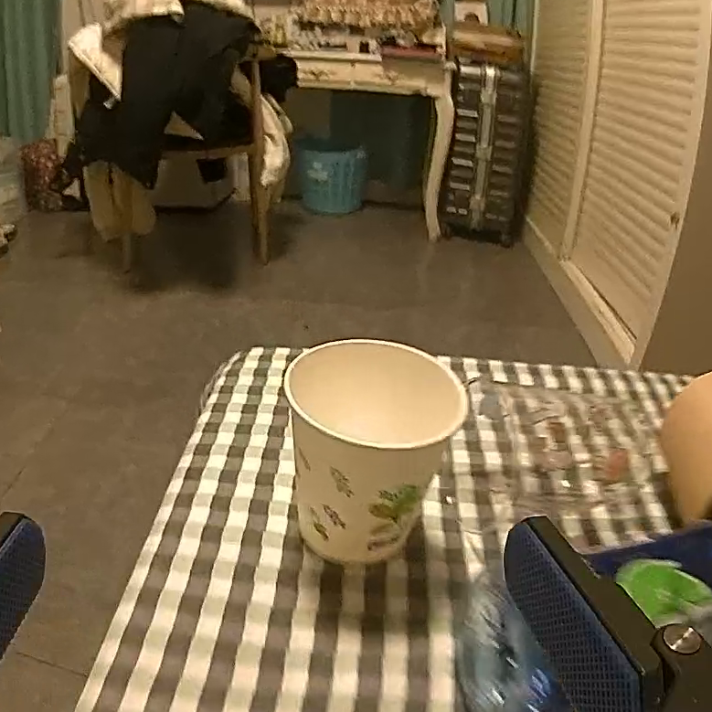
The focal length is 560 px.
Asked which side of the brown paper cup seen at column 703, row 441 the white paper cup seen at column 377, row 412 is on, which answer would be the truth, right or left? left
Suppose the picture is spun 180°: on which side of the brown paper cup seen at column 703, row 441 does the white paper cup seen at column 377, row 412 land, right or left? right
